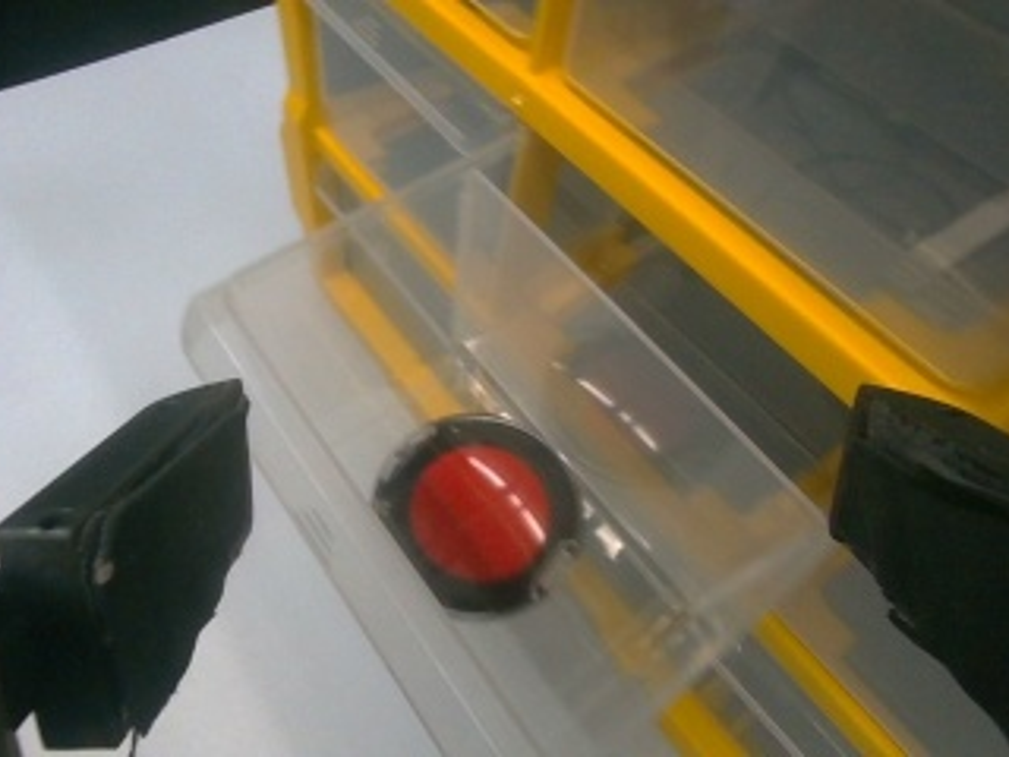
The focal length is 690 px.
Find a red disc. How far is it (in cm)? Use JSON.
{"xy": [480, 512], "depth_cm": 19.8}
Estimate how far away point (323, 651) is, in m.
0.29
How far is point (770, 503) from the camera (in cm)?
13.9
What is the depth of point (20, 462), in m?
0.33
